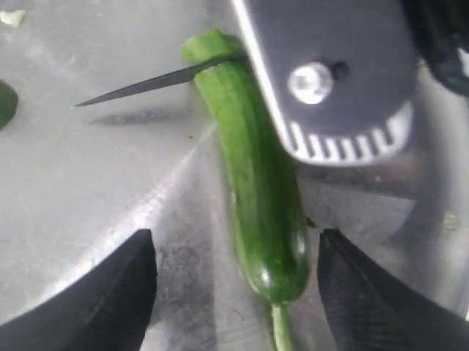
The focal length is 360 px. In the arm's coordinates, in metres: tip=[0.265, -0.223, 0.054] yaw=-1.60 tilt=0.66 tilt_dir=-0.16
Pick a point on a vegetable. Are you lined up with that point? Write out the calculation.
Vegetable: pixel (256, 190)
Spot straight below the gripper: (230, 257)
Offset right in the picture ≈ 0.005 m
Offset up in the picture ≈ 0.021 m
Picture right, in the arm's axes = (cos(yaw), sin(yaw)) = (cos(-1.60), sin(-1.60)) = (-0.029, -1.000)
Picture up, in the arm's axes = (-sin(yaw), cos(yaw)) = (1.000, -0.029)
Move = offset right · picture right + offset up · picture up = 0.005 · (-0.029, -1.000) + 0.021 · (1.000, -0.029) = (0.021, -0.006) m
Goal = tip + move = (0.265, -0.223) + (0.021, -0.006) = (0.286, -0.229) m
Distance to move = √(0.021² + (-0.006)²) = 0.022 m
Lined up (within 0.02 m)? 0.022 ≥ 0.02, so no
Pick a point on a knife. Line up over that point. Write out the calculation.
Knife: pixel (157, 82)
Spot straight below the gripper: (230, 257)
Offset right in the picture ≈ -0.034 m
Offset up in the picture ≈ 0.076 m
Picture right, in the arm's axes = (cos(yaw), sin(yaw)) = (cos(-1.60), sin(-1.60)) = (-0.029, -1.000)
Picture up, in the arm's axes = (-sin(yaw), cos(yaw)) = (1.000, -0.029)
Move = offset right · picture right + offset up · picture up = -0.034 · (-0.029, -1.000) + 0.076 · (1.000, -0.029) = (0.077, 0.032) m
Goal = tip + move = (0.265, -0.223) + (0.077, 0.032) = (0.342, -0.191) m
Distance to move = √(0.077² + 0.032²) = 0.083 m
Lined up before the move (within 0.02 m)? 0.083 ≥ 0.02, so no
